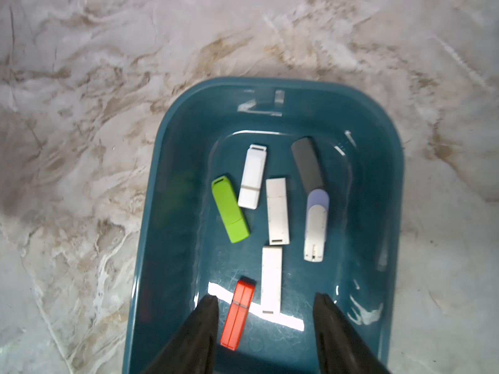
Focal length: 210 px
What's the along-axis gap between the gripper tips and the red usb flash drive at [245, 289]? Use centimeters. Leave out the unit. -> 6.8
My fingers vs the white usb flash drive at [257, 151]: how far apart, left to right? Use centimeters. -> left 1.0
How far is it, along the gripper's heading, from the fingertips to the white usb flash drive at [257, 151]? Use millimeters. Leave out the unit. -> 125
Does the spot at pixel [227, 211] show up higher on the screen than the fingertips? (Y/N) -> Y.
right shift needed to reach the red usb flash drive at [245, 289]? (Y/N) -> N.
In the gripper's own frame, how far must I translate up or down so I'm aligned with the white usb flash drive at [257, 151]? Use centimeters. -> up 2.8
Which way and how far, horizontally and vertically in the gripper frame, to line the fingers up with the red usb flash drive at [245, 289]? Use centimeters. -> left 2.1, down 7.5
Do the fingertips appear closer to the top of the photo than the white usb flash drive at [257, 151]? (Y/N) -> N.
